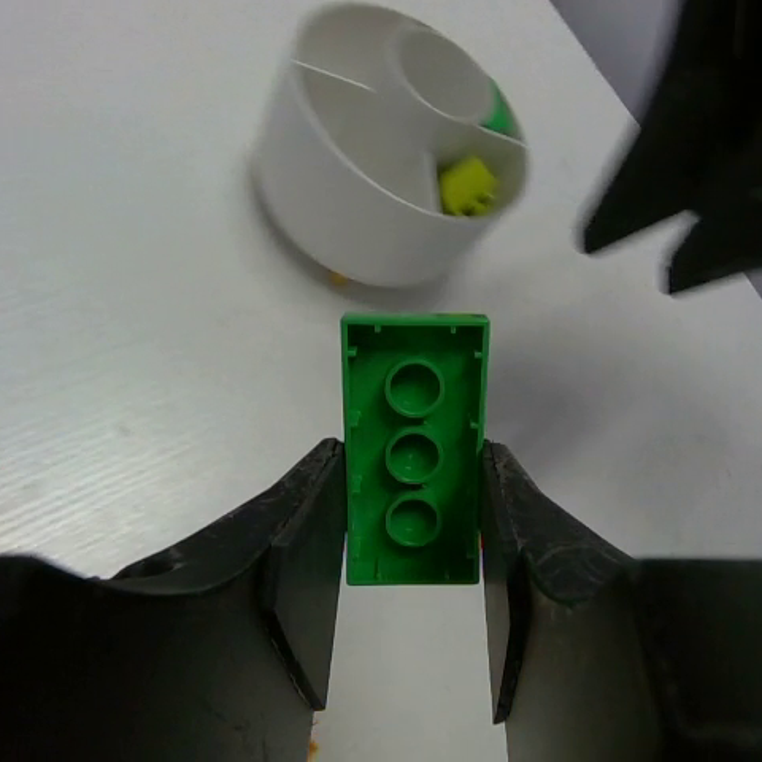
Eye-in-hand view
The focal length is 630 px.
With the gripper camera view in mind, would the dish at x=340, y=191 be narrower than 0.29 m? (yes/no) Yes
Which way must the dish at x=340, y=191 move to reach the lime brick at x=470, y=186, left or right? right
